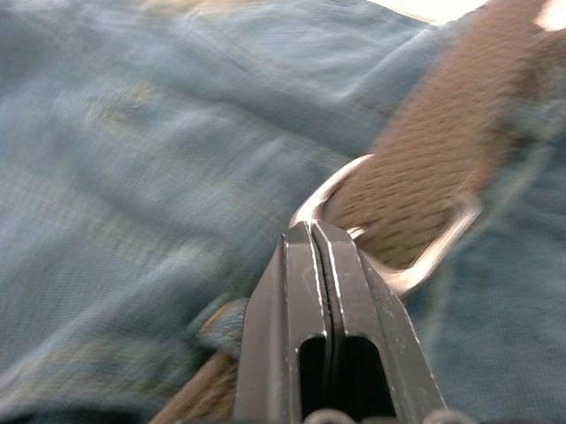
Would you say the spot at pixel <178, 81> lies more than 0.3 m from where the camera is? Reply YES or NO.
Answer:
NO
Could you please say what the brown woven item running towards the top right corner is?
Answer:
It is a brown woven belt.
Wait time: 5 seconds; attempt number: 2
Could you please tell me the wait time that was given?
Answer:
5 seconds
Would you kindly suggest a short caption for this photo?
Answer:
Gripper over a belt on blue jeans
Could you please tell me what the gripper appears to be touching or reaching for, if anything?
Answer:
A metal belt buckle
